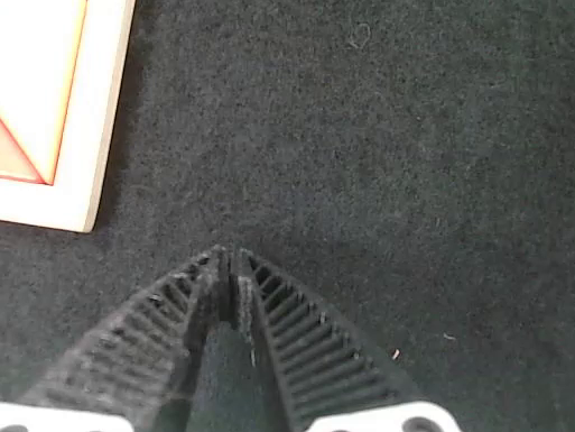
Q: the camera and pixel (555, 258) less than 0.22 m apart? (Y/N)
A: Y
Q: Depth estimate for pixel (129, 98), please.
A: It's about 0.132 m away.
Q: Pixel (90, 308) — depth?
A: Somewhere near 0.130 m.
